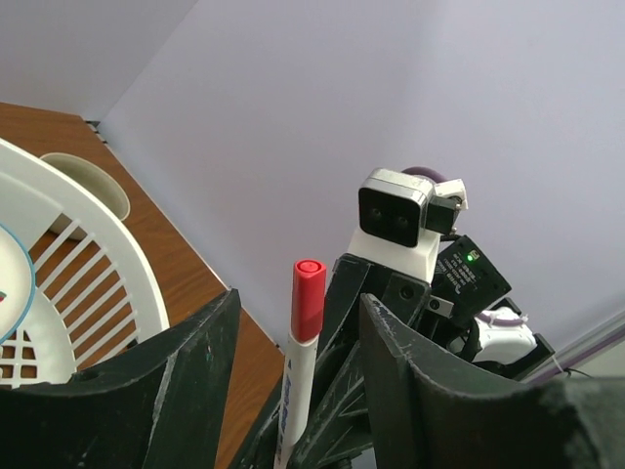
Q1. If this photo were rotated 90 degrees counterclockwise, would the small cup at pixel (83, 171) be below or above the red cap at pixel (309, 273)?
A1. below

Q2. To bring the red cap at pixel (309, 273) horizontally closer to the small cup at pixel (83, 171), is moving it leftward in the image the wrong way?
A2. no

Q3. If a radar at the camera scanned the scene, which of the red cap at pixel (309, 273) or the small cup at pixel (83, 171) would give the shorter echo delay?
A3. the red cap

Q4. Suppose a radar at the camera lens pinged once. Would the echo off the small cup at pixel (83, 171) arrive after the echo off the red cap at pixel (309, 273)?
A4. yes

